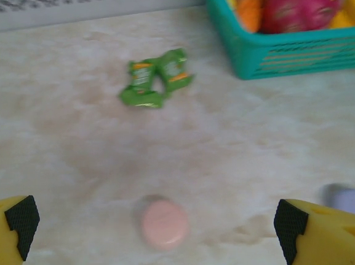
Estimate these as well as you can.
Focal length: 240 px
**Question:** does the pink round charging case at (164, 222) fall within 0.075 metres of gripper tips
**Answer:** no

